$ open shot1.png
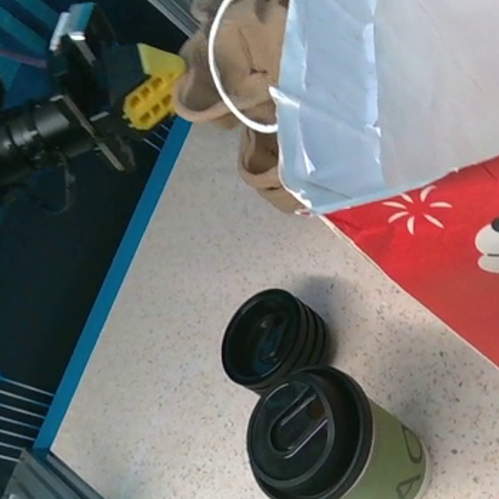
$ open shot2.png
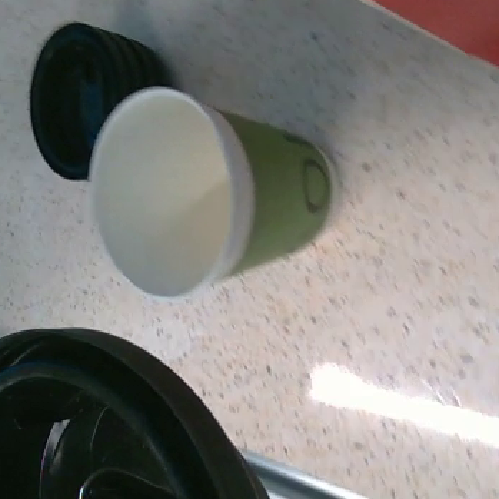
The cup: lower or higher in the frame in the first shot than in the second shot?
lower
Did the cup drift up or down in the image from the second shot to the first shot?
down
